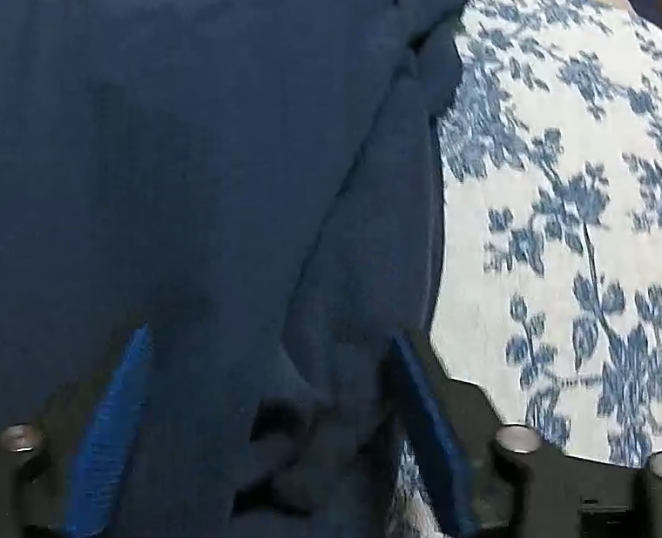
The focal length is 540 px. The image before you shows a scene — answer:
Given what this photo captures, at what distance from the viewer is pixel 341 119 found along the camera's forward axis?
215 millimetres

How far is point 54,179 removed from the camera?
0.191m

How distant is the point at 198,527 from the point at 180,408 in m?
0.035

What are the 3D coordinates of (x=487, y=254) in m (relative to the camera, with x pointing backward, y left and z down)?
(-0.214, -0.063, -0.005)

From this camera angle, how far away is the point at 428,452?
0.306 feet

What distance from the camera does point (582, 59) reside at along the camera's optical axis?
303mm

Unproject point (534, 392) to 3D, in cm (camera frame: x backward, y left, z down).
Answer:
(-18.1, -7.2, 4.5)

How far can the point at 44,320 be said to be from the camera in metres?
0.163

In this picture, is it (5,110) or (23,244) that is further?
(5,110)

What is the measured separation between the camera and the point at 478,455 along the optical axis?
0.082 m

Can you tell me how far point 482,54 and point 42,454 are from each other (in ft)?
0.987

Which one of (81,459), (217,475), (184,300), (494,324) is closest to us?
(81,459)

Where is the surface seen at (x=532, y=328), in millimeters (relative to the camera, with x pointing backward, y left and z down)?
(-197, -76, 24)

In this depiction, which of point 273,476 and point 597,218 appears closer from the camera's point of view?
point 273,476

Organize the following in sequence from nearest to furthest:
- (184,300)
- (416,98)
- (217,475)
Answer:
(217,475) < (184,300) < (416,98)

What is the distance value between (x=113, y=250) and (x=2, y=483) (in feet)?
0.402

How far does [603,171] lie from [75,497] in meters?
0.261

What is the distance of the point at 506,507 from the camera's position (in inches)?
2.91

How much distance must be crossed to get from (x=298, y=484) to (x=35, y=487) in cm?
8.7

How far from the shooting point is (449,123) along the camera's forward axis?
25.5 centimetres

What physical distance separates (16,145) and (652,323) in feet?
0.906

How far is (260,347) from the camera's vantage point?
157mm

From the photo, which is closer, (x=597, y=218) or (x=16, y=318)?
(x=16, y=318)
